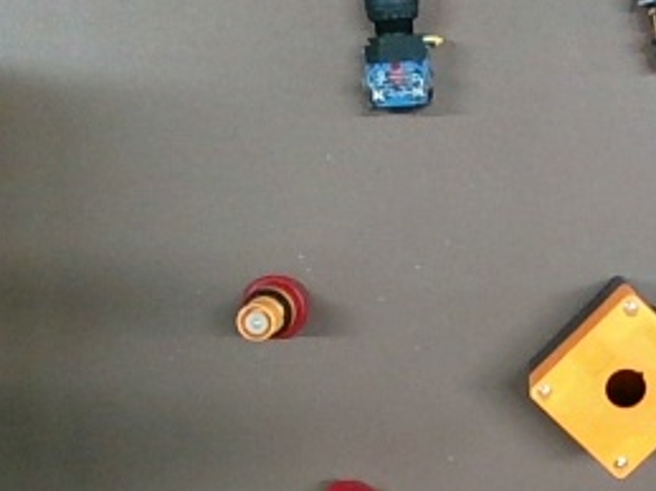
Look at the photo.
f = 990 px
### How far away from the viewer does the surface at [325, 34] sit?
The camera is 566 mm from the surface at [325, 34].

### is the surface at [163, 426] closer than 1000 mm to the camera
Yes

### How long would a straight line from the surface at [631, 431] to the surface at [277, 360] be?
Around 215 mm.

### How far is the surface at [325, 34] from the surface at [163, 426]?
Around 254 mm.

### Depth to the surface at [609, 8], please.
It's roughly 534 mm from the lens.

